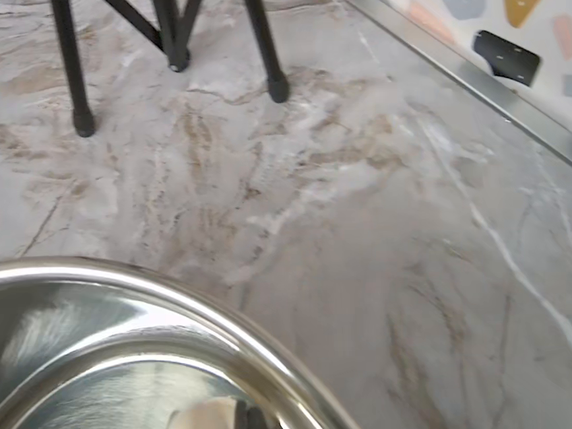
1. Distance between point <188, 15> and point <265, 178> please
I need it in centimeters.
12.9 cm.
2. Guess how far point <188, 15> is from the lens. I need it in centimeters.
30.9 cm.
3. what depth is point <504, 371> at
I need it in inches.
12.3 in.
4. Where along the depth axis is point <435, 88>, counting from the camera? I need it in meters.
0.388 m.
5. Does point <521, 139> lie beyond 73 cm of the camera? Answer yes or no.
No.
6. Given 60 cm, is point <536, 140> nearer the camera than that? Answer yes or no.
Yes.
